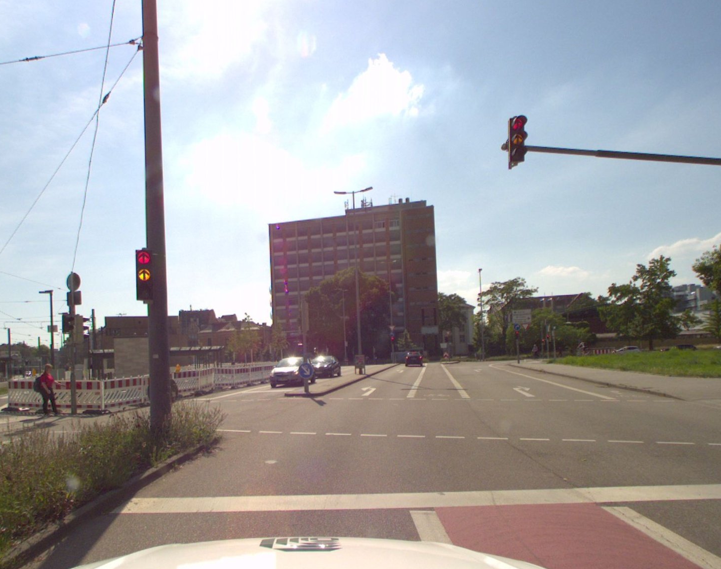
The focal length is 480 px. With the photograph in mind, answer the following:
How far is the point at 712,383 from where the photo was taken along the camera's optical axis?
742 inches

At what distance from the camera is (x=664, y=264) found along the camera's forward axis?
278 ft

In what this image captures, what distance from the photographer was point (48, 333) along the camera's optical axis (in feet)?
62.1

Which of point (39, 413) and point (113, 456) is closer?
point (113, 456)

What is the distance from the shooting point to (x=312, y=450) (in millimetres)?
7348

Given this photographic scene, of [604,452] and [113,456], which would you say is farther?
[604,452]

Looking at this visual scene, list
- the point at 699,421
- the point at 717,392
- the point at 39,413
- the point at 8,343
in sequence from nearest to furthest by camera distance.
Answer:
the point at 699,421
the point at 39,413
the point at 717,392
the point at 8,343

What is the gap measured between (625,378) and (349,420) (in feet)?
54.0

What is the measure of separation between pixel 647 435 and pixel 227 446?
7.35 meters

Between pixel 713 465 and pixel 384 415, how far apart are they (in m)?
6.55

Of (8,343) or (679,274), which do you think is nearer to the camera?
(8,343)

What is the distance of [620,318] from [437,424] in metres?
85.1

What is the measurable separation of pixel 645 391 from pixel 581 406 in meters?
6.01

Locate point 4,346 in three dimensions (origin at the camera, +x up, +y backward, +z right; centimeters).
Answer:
(-784, -5800, -4766)

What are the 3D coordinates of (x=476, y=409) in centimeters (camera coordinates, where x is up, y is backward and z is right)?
(-326, -1288, 295)

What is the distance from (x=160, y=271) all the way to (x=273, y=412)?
601 cm

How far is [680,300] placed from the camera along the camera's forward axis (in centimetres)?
8223

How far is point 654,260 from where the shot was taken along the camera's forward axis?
88203mm

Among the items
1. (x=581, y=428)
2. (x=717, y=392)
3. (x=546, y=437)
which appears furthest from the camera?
(x=717, y=392)

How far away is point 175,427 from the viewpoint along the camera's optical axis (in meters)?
7.35

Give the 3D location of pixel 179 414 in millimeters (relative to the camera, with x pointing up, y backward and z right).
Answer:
(-2121, -7530, -3050)

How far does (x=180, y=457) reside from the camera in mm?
6354

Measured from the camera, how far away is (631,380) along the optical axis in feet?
70.9
